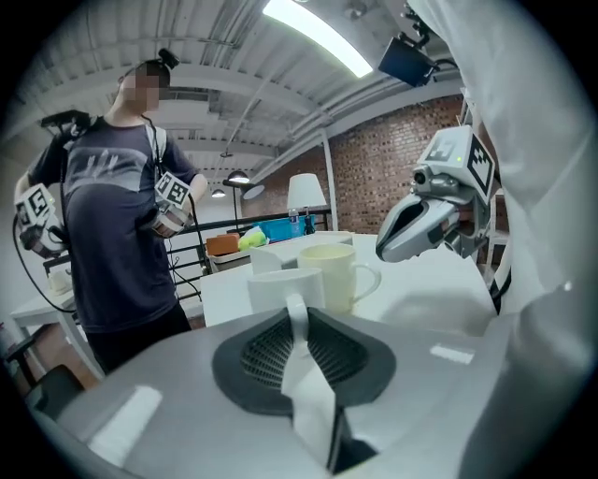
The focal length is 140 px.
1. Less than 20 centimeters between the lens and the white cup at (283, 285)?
Yes
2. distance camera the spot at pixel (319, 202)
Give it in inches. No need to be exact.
That's 27 inches.
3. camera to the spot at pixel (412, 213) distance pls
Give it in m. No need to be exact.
I'd estimate 0.17 meters.
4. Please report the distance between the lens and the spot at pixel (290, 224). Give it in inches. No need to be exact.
Estimated at 37 inches.
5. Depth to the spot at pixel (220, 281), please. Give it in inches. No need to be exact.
14 inches.
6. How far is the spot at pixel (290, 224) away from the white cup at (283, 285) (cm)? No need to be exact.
83 centimeters or so.
